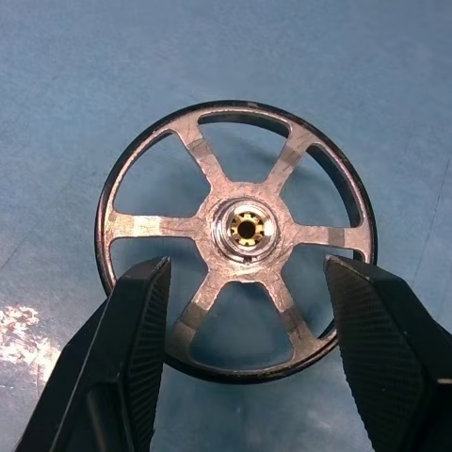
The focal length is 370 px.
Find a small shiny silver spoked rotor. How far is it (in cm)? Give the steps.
Pixel: (244, 231)
Endpoints: (171, 366), (291, 114)
Size in the image = √((291 − 171)² + (366 − 114)²) = 279 px
Real size ≈ 8.4 cm
Depth = focal length × real size / size in the image = 370 × 8.4 / 279 = 11.1 cm
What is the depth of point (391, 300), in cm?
7.3
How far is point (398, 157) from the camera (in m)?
0.19
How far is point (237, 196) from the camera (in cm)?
10.8
